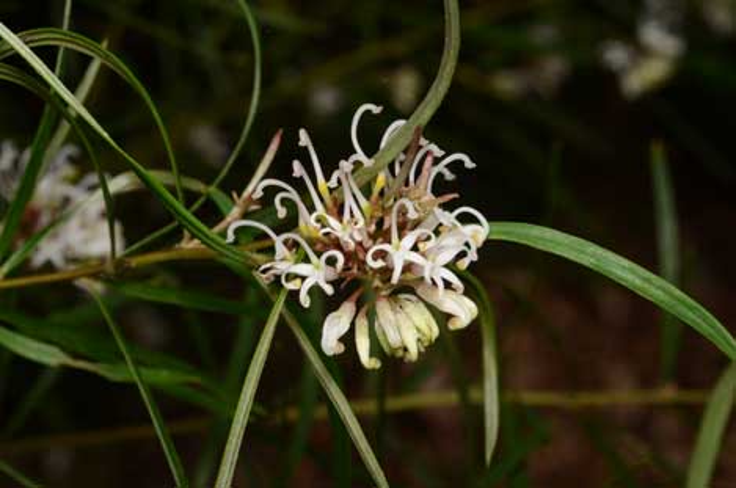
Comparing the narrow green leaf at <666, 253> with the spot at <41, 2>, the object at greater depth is the spot at <41, 2>.
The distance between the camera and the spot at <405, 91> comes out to 32.5cm.
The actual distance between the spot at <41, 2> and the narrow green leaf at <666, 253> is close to 12.4cm.
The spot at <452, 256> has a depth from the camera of 14.8cm.
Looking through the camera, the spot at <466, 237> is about 14.7cm away.
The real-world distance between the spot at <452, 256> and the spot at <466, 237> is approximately 0.2cm.
